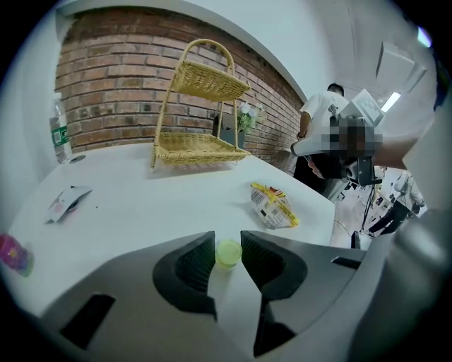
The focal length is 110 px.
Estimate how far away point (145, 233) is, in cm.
10.3
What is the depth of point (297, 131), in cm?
138.9
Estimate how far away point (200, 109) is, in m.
0.534
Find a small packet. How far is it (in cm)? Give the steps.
Pixel: (270, 203)
Opposite edges: (261, 185), (282, 227)
Span in the image = √((282 - 261)² + (227 - 185)²) = 47 px
Real span ≈ 6.6 cm
Distance from the camera = focal length × real span / span in the image = 110 × 6.6 / 47 = 15.4 cm
